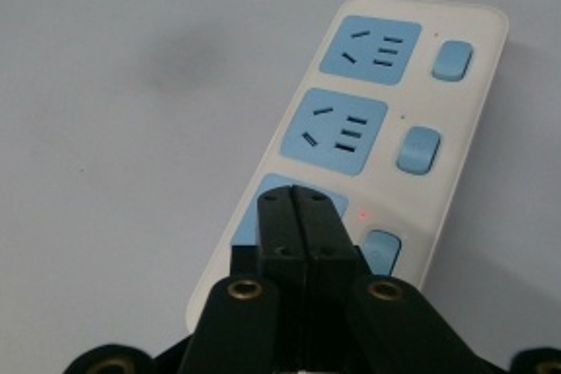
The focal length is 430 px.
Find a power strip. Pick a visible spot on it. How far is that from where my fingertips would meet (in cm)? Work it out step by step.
Where the fingertips would meet: at (280, 213), depth ≈ 11.2 cm
Power strip: at (373, 139), depth ≈ 15.6 cm
Ahead = object depth - fingertip depth = 15.6 - 11.2 = 4.4 cm
Right of the fingertips ≈ 3.8 cm
Down from the fingertips ≈ -2.5 cm
Straight-line distance = sqrt(ahead^2 + right^2 + down^2) = sqrt(4.4^2 + 3.8^2 + (-2.5)^2) = 6.3 cm
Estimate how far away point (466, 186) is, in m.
0.168
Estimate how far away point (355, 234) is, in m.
0.142
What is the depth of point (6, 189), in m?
0.242
